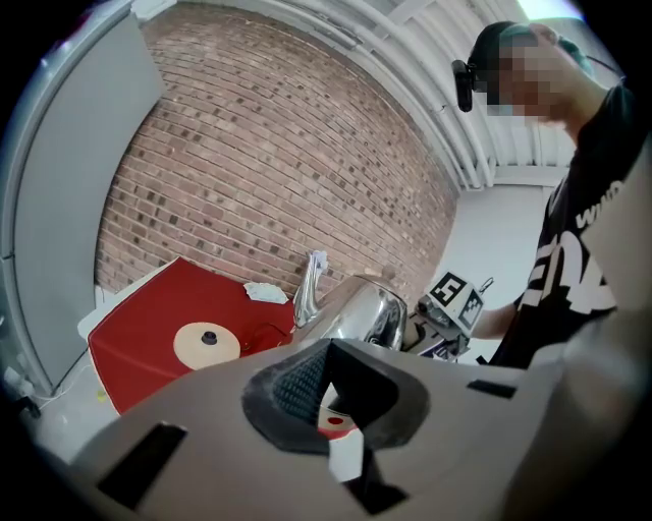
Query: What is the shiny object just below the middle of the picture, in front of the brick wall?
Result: A silver metal kettle
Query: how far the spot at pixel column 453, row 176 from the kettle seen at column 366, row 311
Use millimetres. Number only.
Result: 2317
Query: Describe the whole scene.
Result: A wide, round-edged view shows a room with a brick wall, a pale grey panel on the left and white beams or pipes overhead. A shiny metal kettle stands by a red surface with a pale round disc on it. On the right, a person in a dark printed T-shirt with a device strapped to their head holds something with black and white square markers, and part of the gripper fills the bottom of the view.
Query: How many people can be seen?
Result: One person
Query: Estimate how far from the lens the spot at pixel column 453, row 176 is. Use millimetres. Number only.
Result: 1472
